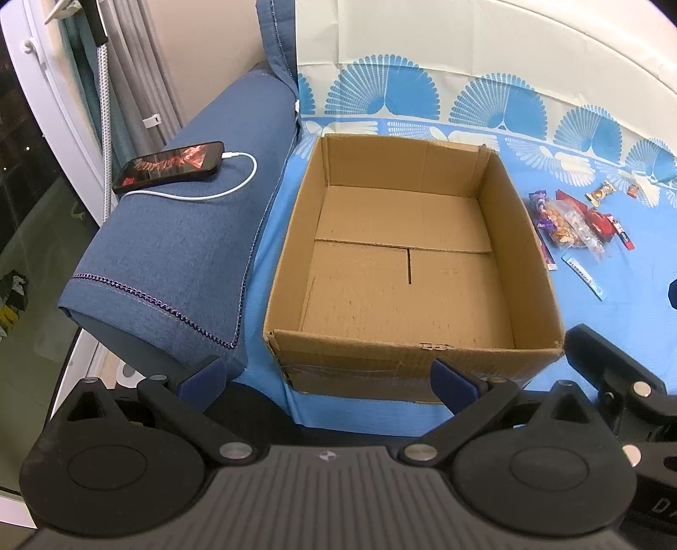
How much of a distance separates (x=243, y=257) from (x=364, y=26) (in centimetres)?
57.5

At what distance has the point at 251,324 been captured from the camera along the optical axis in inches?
16.15

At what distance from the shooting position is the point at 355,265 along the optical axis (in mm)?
424

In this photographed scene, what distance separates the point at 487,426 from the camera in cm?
6.8

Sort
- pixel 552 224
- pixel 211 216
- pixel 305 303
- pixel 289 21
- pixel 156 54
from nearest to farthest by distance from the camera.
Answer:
pixel 211 216 → pixel 305 303 → pixel 552 224 → pixel 289 21 → pixel 156 54

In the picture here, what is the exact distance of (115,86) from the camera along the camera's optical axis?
0.550 m

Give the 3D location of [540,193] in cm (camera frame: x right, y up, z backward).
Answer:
(39.5, 16.7, -47.7)

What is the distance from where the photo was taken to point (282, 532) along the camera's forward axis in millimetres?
38

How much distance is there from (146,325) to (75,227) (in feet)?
3.401

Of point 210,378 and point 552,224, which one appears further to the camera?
point 552,224

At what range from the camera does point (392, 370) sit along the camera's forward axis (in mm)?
276

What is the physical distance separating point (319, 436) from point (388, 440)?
7.7cm

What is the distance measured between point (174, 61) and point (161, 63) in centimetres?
4.8

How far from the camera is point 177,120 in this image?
886 mm

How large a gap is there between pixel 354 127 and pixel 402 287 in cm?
46.9

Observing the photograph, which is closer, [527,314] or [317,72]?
[527,314]

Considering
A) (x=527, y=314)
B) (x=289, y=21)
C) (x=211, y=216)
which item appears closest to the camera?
(x=527, y=314)

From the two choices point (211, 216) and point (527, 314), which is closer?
point (527, 314)

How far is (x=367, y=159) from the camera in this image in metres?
0.472

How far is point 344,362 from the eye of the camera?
0.275 meters

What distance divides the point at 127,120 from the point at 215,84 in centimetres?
33.2

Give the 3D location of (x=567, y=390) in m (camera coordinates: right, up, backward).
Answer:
(0.076, -0.035, -0.075)

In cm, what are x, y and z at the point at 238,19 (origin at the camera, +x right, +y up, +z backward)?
(-26.7, 76.8, -64.7)
